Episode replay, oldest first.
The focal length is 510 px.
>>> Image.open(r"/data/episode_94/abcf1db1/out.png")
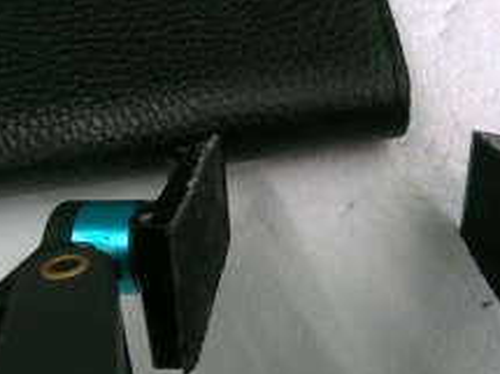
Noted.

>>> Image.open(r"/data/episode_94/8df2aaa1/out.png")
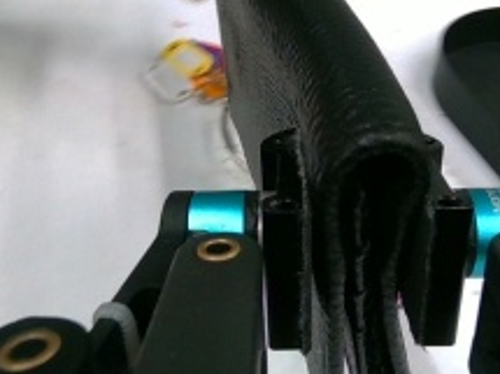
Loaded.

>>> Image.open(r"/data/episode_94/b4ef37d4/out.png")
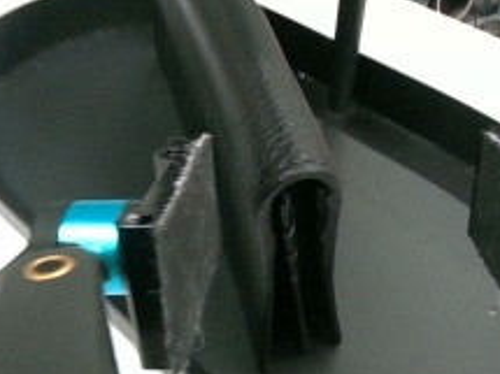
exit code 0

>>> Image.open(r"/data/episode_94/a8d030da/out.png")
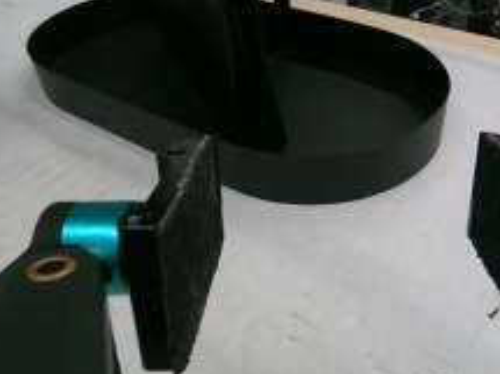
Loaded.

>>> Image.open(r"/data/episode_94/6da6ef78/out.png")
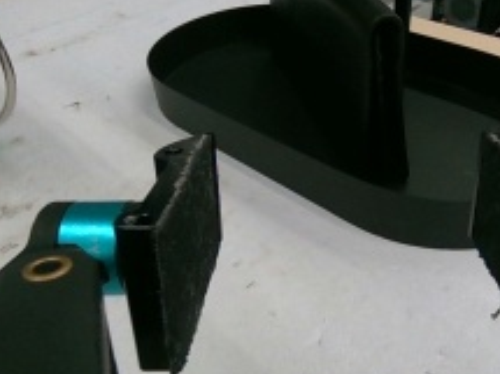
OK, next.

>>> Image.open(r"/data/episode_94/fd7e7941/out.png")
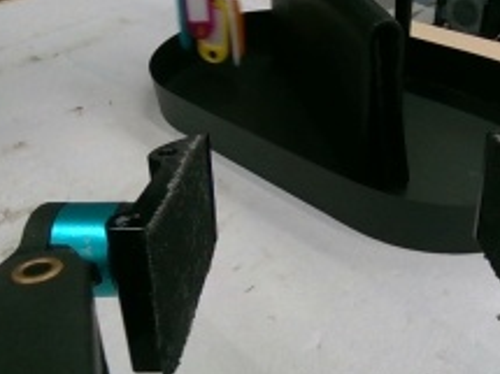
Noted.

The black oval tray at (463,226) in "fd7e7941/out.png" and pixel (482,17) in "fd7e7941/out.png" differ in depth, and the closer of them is the black oval tray at (463,226) in "fd7e7941/out.png".
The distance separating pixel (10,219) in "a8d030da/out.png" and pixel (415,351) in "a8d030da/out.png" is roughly 7.9 in.
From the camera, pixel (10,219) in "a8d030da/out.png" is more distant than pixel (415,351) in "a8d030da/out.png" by 3.3 in.
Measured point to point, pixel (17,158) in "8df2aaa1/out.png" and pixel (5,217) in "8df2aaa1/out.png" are 1.7 in apart.
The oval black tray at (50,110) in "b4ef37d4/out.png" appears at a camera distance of 10.1 in.
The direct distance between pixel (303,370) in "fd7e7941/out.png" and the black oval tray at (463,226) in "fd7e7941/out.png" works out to 3.7 in.
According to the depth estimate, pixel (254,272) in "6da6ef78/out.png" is 9.1 in from the camera.
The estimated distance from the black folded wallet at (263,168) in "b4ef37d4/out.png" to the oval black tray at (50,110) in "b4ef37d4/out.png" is 7.3 in.
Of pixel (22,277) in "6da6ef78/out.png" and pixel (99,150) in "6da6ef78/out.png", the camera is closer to pixel (22,277) in "6da6ef78/out.png".
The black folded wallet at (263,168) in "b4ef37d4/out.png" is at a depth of 4.0 in.
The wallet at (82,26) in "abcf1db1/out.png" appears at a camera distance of 4.3 in.
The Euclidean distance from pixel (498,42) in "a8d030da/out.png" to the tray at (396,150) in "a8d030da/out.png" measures 9.7 in.
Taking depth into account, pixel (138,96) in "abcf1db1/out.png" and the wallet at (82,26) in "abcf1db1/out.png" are 0.8 in apart.
